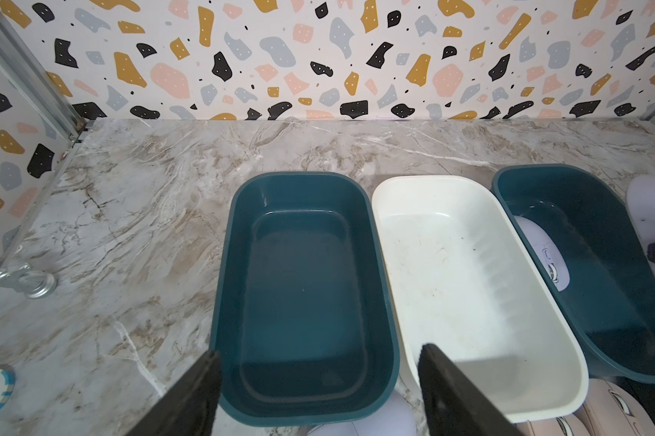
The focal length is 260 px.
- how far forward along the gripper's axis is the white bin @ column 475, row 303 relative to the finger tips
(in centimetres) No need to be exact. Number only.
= 17
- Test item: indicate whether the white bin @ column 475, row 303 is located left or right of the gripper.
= right
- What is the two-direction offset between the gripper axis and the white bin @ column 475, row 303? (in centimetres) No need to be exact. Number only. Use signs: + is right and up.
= 19, -14
